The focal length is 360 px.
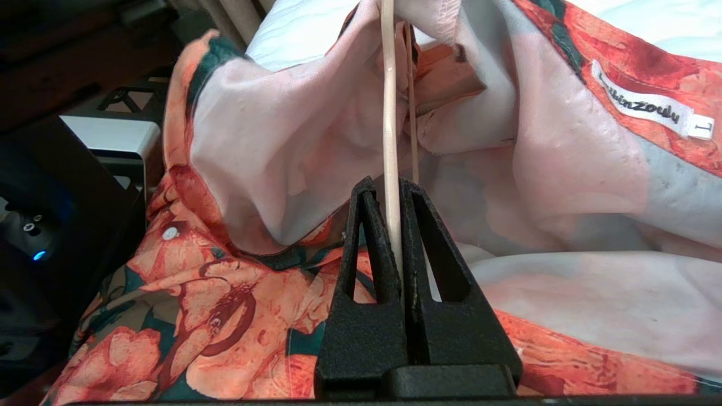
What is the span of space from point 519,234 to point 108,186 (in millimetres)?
406

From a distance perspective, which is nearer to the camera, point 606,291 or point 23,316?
point 606,291

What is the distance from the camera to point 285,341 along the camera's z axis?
7.57 inches

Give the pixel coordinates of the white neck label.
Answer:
[648, 107]

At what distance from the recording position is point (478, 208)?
214mm

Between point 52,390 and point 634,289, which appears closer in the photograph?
point 634,289

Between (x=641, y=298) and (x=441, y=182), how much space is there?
114mm

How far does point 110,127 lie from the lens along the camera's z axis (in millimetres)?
470

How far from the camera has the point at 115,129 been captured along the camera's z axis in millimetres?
467

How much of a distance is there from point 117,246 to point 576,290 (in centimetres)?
43.7

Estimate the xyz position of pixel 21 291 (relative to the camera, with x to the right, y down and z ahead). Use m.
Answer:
(-0.284, 0.073, 0.302)

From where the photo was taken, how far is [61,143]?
0.33 meters

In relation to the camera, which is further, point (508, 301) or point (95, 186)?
point (95, 186)

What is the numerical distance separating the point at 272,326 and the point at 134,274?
15.9 centimetres

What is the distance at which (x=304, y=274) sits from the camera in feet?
0.72

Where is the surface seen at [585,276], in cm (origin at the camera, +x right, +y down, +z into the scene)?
(10.2, 3.3, 16.4)

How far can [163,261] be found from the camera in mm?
281

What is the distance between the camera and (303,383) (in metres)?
0.18
